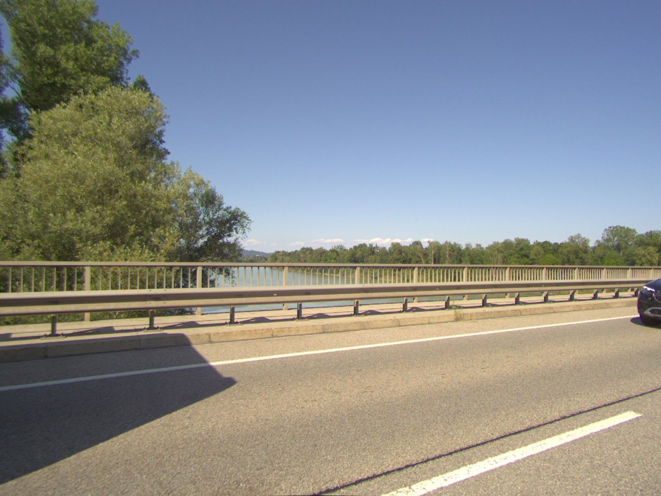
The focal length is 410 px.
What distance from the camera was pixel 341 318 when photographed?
25.2 ft

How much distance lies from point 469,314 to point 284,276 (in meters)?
4.29

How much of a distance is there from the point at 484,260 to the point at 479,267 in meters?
0.27

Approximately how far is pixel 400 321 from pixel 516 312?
11.9 feet

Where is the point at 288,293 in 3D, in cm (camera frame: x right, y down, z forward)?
(-77, 79, 733)

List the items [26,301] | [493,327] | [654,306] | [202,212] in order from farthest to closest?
1. [202,212]
2. [654,306]
3. [493,327]
4. [26,301]

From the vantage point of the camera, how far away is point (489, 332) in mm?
7608

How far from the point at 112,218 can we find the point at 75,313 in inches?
110

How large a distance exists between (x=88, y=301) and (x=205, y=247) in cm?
810

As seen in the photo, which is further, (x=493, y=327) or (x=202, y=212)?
(x=202, y=212)

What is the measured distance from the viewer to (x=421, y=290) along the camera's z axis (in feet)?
29.6

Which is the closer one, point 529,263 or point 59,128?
point 59,128

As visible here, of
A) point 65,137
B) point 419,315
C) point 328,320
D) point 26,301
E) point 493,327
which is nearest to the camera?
point 26,301

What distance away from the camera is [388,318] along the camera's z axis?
824cm

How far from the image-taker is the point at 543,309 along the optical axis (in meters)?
10.8

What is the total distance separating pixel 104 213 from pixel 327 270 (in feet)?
16.2

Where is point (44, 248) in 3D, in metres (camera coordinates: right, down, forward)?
(-6.73, 0.00, 9.40)

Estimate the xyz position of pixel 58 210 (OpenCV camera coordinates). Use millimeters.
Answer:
(-6018, -799, 8836)

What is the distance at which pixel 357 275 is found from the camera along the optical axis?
391 inches

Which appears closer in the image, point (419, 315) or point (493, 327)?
point (493, 327)

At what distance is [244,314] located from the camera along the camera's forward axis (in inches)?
300

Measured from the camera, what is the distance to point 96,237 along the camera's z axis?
940 cm

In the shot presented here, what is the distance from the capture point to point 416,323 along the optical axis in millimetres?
8128
